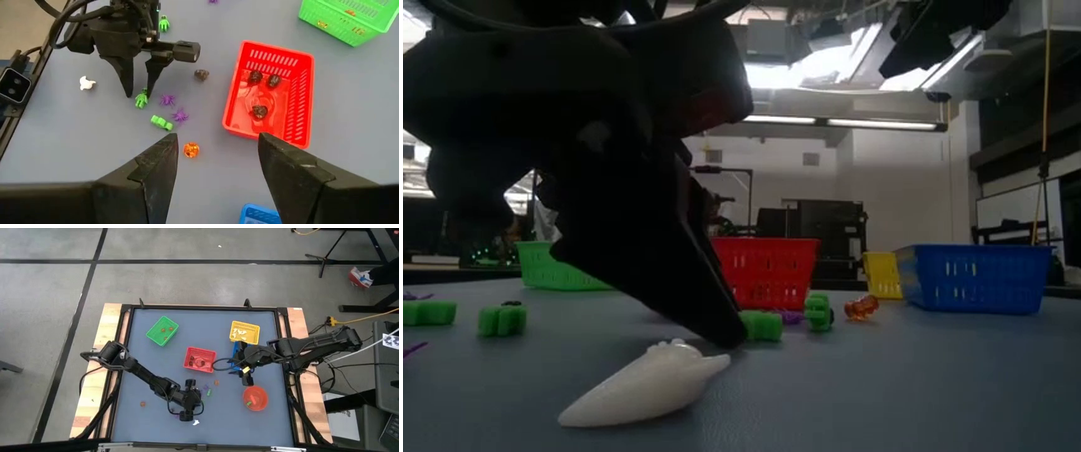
How much reach is still needed along the approach axis to get level with the red basket @ <293, 135>?
[a] 0.107 m
[b] 0.255 m
[c] 0.165 m
[d] 0.069 m
[c] 0.165 m
The gripper tips — how far from the small white ghost @ <85, 83>?
[a] 0.179 m
[b] 0.546 m
[c] 0.952 m
[d] 0.313 m
[d] 0.313 m
Relative to my gripper, is the red basket @ <293, 135> on the left or the right?
[a] right
[b] left
[a] right
